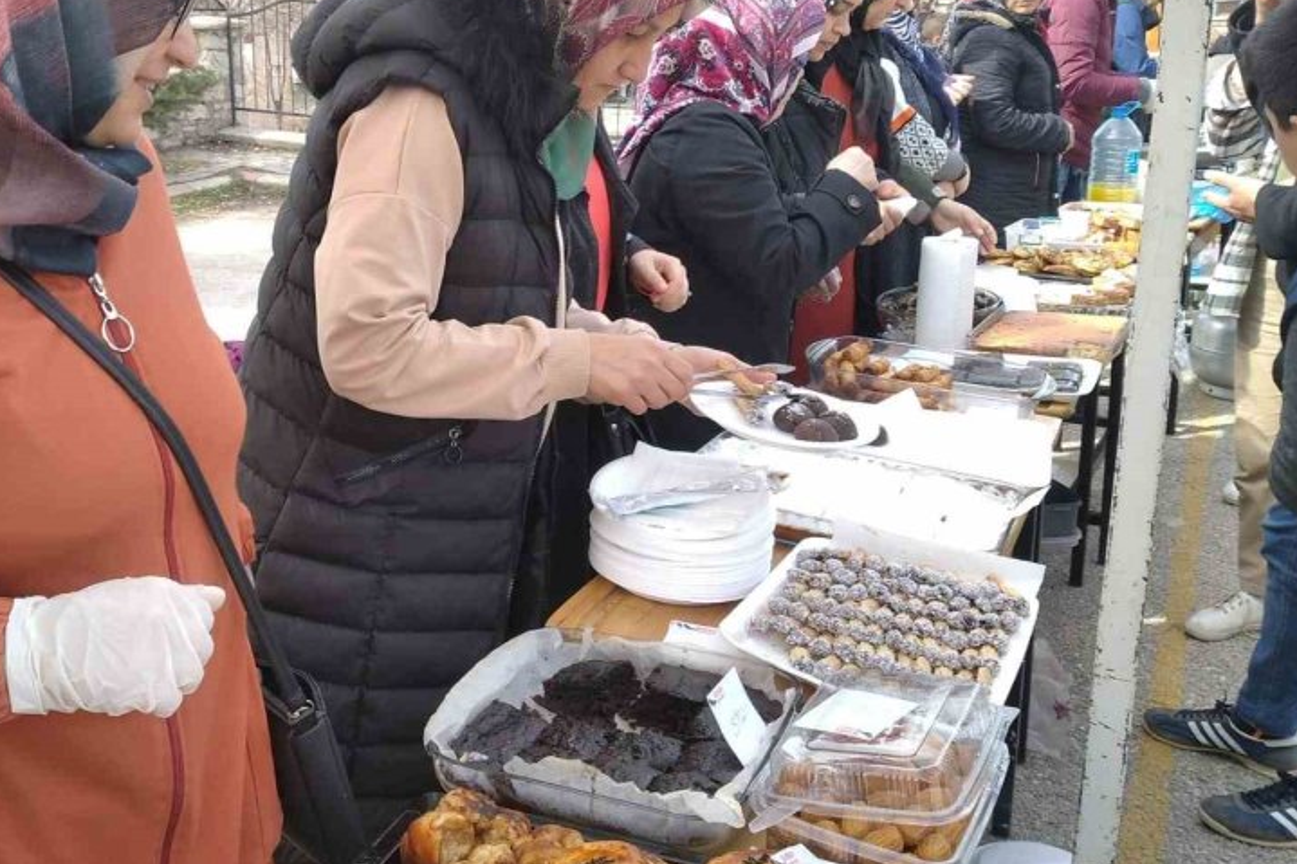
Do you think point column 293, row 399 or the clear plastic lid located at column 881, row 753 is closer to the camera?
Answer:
The clear plastic lid located at column 881, row 753.
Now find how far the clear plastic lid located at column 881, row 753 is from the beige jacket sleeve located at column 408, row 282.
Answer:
0.6 m.
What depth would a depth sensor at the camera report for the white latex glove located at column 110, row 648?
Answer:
1.1 m.
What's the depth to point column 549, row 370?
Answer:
1.6 m.
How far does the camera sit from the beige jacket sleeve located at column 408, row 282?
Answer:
1.6 m.
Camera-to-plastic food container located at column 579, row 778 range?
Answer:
1.3 m.
